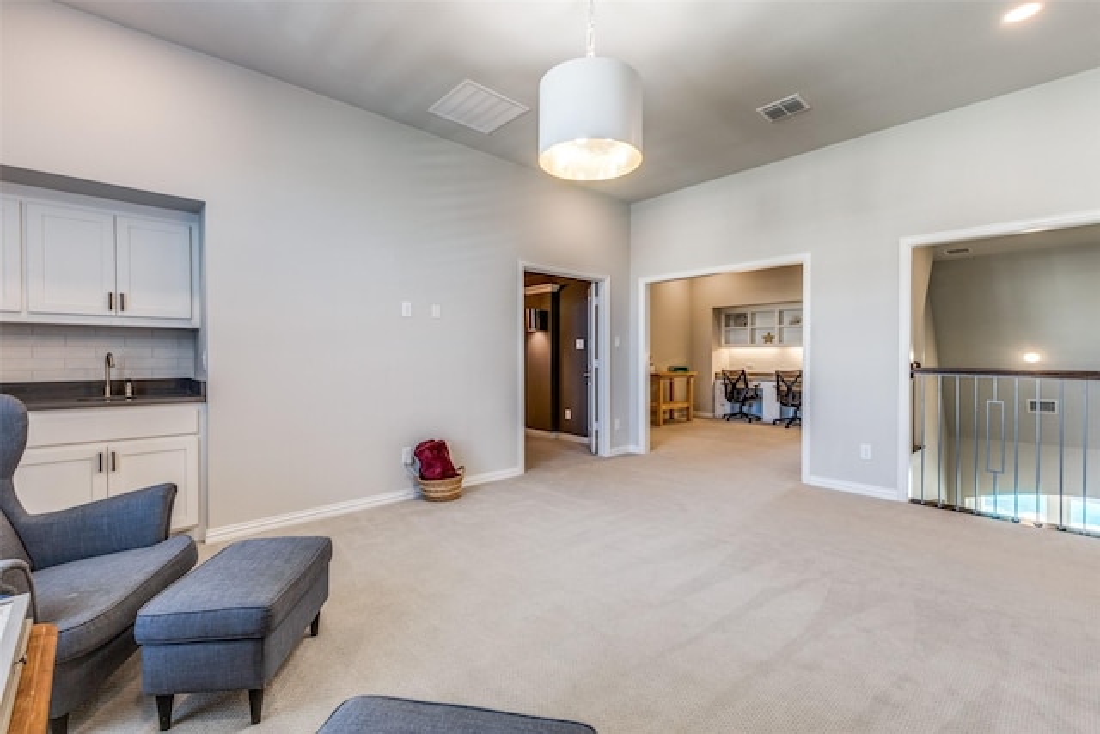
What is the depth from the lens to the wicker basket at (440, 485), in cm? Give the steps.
Opposite edges: (417, 488), (465, 477)
Physical span across the view ≈ 38.1 cm
Span in pixels = sqrt((465 - 417)^2 + (488 - 477)^2) = 49 px
Focal length ≈ 480 px
Distance from the camera = focal length * physical span / span in pixels = 480 * 38.1 / 49 = 373.2 cm
